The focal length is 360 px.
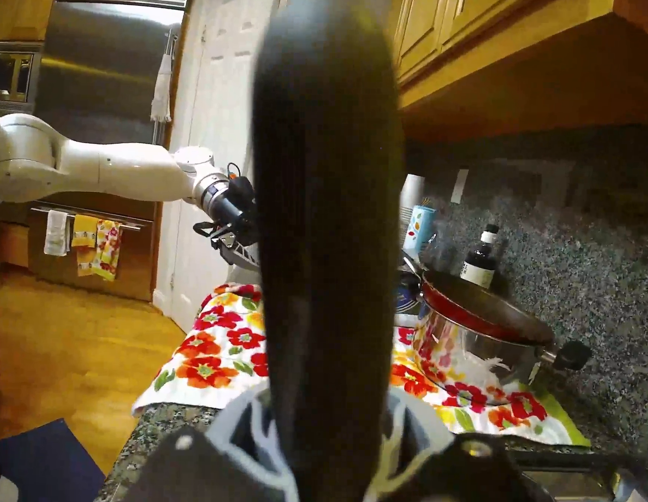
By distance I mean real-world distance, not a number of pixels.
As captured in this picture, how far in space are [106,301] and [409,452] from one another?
272.0cm

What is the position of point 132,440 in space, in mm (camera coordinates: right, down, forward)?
(-175, 171, 299)

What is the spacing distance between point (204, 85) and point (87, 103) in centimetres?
82.6

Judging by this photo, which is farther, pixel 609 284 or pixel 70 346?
pixel 70 346

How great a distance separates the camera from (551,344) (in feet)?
1.49

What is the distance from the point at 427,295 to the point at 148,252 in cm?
223.9

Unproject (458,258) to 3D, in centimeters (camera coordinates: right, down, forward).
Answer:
(40.5, 1.9, 107.4)

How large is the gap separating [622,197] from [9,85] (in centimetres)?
316.8

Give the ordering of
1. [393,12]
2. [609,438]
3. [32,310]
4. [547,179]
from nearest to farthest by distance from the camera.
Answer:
[609,438] → [547,179] → [393,12] → [32,310]

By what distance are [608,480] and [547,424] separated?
0.11 m

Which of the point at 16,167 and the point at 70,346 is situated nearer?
the point at 16,167

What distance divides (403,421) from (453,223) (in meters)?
1.16

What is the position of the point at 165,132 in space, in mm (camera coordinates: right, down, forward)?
(-977, -735, 2184)

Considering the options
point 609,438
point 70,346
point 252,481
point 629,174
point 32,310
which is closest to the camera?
point 252,481

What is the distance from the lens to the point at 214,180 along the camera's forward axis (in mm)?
646

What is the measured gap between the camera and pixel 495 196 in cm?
93.7

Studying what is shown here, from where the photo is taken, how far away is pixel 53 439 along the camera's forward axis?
1.16 meters

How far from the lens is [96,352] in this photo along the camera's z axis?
177.5 centimetres

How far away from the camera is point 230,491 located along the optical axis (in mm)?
61

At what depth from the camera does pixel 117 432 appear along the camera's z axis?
1.30 metres

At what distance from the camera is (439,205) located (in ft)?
4.29

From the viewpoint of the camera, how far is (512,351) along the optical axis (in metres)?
0.44
